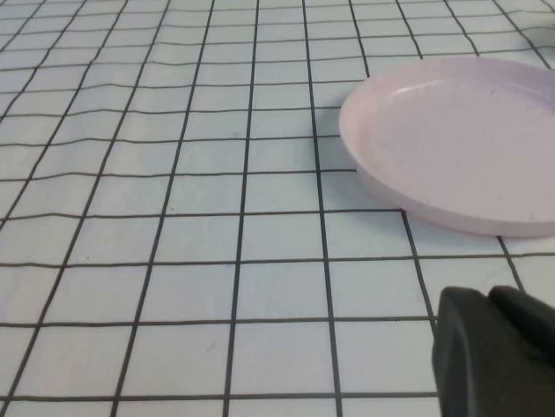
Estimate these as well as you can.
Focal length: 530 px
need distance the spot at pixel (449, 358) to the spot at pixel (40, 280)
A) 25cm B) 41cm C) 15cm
A
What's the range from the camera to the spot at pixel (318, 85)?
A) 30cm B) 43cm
B
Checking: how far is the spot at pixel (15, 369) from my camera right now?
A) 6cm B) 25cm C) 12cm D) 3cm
B
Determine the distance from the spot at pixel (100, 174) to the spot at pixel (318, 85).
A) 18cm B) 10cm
A
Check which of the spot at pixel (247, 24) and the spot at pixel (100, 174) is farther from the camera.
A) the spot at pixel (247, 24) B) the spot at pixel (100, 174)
A
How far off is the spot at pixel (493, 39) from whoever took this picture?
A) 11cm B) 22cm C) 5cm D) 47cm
D
